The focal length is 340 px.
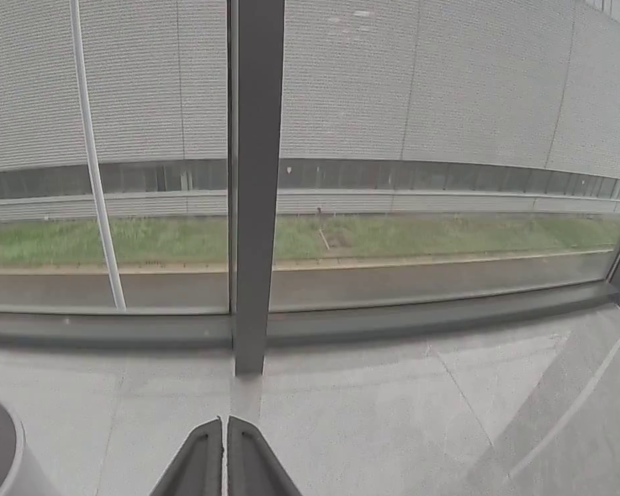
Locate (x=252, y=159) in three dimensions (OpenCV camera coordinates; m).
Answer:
(-0.085, -0.137, 0.519)

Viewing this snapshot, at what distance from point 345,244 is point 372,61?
0.417m

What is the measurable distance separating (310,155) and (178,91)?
300mm

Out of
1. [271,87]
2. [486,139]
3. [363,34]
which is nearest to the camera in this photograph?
[271,87]

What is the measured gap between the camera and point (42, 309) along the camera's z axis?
0.737 m

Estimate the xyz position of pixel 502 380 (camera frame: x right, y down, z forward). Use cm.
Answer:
(49.8, 32.7, 82.3)

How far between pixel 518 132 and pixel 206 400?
0.982m

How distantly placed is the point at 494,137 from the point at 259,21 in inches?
25.82

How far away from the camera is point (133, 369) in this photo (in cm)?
70.6

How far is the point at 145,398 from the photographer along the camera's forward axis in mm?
647

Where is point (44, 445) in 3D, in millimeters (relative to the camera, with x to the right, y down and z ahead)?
(-501, 406, 490)

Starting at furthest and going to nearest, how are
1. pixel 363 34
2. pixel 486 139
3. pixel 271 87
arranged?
1. pixel 486 139
2. pixel 363 34
3. pixel 271 87

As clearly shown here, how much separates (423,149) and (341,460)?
0.672 m

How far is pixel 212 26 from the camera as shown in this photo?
0.544 metres

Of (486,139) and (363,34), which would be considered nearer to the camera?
(363,34)

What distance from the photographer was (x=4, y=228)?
0.612 metres

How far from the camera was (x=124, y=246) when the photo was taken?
2.363ft

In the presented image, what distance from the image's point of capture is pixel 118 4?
47.5 centimetres

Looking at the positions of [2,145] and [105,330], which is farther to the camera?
[105,330]

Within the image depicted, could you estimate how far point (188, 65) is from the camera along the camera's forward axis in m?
0.568

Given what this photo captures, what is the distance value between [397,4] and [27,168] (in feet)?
2.785

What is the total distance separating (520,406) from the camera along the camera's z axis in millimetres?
757
